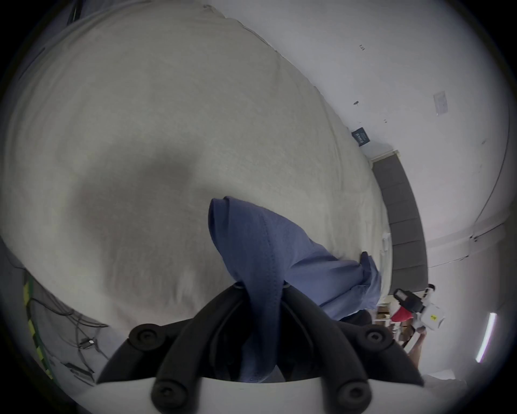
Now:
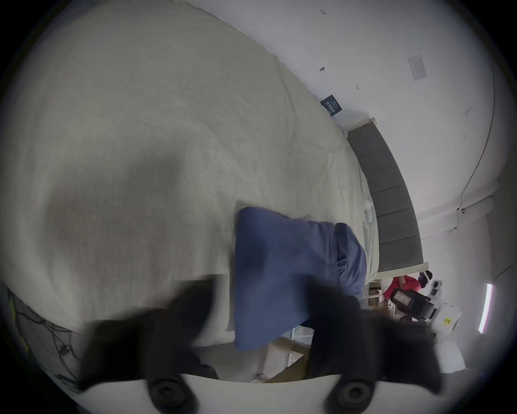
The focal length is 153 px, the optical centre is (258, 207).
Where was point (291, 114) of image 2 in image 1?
[339, 165]
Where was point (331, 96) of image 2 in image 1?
[361, 128]
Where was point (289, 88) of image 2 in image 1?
[334, 132]
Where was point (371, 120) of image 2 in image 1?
[395, 152]
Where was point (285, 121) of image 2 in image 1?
[336, 174]
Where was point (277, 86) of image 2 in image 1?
[329, 136]
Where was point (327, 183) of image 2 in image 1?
[358, 221]
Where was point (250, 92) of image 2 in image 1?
[317, 151]
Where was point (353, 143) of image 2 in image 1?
[377, 174]
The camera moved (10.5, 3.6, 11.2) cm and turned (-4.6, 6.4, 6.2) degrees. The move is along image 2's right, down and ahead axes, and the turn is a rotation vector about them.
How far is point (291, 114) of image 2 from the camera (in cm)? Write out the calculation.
In image 1: (339, 165)
Lens distortion: too large to triangulate
Estimated depth ≈ 32.3 cm
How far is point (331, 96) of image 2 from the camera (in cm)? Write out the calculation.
In image 1: (361, 128)
Lens distortion: too large to triangulate
Estimated depth ≈ 88.0 cm
